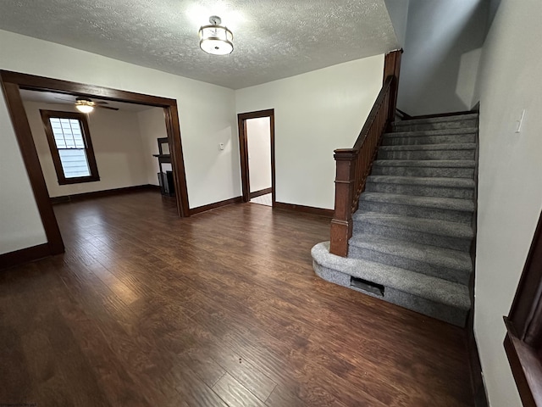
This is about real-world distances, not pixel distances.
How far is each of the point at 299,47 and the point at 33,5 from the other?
255cm

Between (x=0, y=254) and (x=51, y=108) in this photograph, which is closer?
(x=0, y=254)

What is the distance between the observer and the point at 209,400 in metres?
1.12

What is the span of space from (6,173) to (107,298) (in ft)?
6.21

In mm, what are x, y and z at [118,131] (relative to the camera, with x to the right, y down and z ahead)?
(-4616, -2161, 6512)

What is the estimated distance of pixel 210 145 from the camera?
4367 mm

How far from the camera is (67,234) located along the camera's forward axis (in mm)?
3389

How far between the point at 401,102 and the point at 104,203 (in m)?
7.26

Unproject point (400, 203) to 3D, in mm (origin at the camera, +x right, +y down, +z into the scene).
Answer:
(1323, 4, 2195)

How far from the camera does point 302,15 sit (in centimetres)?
204

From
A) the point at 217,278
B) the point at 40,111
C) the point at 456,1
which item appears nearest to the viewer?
the point at 217,278

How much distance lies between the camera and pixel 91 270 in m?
2.34

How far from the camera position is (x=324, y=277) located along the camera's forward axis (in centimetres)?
207

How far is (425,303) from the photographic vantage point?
161cm

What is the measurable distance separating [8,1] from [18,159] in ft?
4.81

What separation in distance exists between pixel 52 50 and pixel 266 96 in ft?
9.91

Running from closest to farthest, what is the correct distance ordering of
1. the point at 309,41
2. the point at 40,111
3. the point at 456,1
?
the point at 309,41 < the point at 456,1 < the point at 40,111

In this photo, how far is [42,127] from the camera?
530 centimetres

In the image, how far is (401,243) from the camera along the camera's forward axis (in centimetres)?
200

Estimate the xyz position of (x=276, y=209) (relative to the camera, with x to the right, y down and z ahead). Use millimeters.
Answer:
(115, 133, 4512)

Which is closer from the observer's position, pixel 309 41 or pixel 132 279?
pixel 132 279

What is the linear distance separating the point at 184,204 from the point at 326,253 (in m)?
2.92
